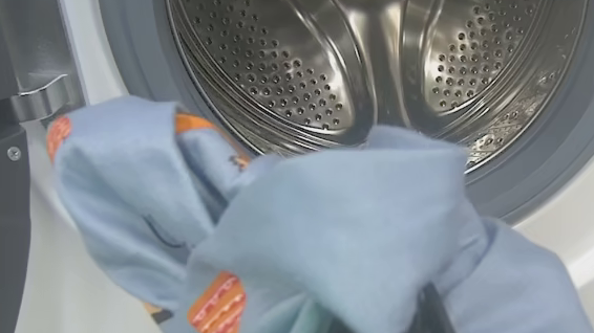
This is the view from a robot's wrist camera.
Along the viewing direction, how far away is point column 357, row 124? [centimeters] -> About 42.7 cm.
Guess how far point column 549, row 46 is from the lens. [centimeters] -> About 33.1 cm.
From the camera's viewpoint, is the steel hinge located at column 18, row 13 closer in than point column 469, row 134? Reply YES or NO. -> YES.
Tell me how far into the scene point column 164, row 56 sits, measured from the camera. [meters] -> About 0.334 m.
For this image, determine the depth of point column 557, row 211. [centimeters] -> About 36.6 cm.
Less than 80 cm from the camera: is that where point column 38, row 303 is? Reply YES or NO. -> YES.
